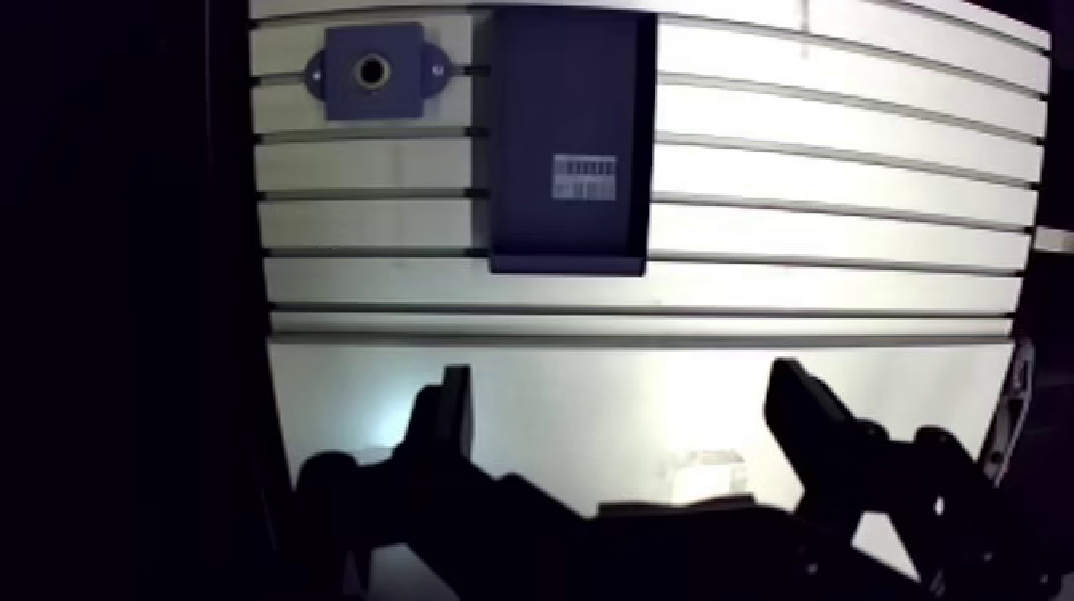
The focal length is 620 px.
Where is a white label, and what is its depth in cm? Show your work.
Location: (585, 175)
Endpoints: (552, 177), (616, 177)
Size in the image = 616 - 552 = 64 px
Actual size ~ 5.2 cm
Depth = focal length * actual size / size in the image = 620 * 5.2 / 64 = 50.4 cm
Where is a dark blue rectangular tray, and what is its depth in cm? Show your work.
Location: (571, 98)
Endpoints: (486, 139), (653, 143)
Size in the image = sqrt((653 - 486)**2 + (143 - 139)**2) = 167 px
Actual size ~ 12.9 cm
Depth = focal length * actual size / size in the image = 620 * 12.9 / 167 = 47.9 cm
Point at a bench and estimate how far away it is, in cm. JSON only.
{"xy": [831, 175], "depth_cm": 48.5}
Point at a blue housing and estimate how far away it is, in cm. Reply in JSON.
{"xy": [373, 71], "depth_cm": 43.9}
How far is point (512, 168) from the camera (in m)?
0.480
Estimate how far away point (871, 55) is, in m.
0.449
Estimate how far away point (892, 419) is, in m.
0.557
